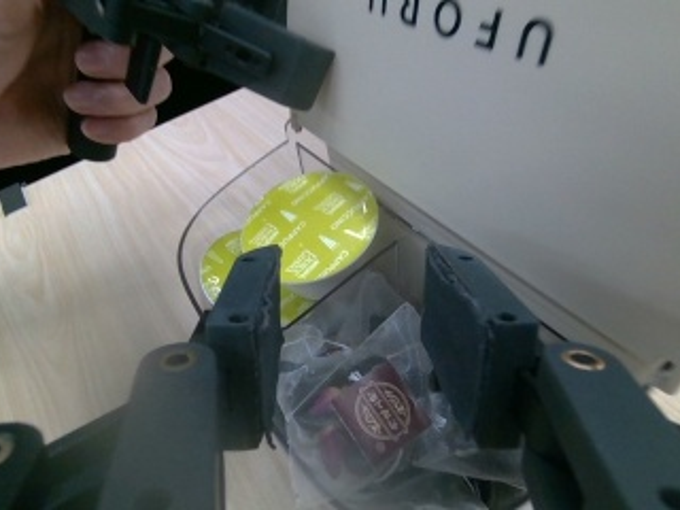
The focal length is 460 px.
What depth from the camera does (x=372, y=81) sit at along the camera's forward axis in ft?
0.490

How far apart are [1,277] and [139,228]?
0.110 m

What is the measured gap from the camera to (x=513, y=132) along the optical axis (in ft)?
0.378

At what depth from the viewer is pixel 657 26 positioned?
0.084 m

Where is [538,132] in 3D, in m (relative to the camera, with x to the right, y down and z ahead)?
(0.046, -0.028, 0.110)

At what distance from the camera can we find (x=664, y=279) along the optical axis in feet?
0.322

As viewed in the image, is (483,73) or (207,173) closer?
(483,73)

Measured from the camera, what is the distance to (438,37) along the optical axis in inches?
4.82

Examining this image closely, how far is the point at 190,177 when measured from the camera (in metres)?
0.404

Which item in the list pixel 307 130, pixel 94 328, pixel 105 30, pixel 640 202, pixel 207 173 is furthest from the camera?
pixel 207 173

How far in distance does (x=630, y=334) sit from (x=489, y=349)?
2.16 inches

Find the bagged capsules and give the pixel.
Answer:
(375, 409)

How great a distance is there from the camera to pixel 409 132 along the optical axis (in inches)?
5.68

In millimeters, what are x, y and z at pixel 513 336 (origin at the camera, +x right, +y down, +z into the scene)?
(27, 13, 74)

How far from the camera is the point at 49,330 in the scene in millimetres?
300

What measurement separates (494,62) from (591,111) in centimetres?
2.6

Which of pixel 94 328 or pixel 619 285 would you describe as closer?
pixel 619 285

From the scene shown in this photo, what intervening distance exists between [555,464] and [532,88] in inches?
3.13
